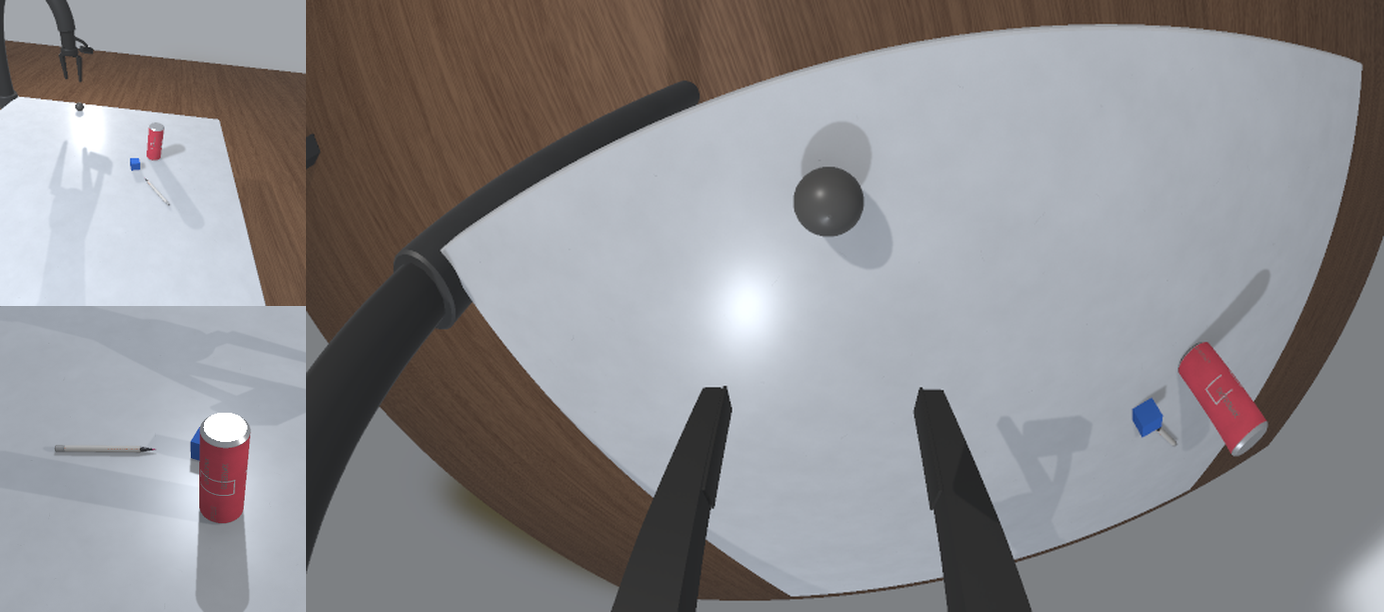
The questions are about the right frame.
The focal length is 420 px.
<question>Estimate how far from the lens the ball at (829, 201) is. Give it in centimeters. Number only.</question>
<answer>20.9</answer>
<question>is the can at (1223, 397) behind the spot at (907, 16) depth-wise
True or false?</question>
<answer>false</answer>
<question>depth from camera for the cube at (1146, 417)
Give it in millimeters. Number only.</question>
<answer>401</answer>
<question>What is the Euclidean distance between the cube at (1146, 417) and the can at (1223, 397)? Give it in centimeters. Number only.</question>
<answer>10.8</answer>
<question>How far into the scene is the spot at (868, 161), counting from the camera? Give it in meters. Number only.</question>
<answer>0.235</answer>
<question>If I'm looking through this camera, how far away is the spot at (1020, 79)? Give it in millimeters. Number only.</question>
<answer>205</answer>
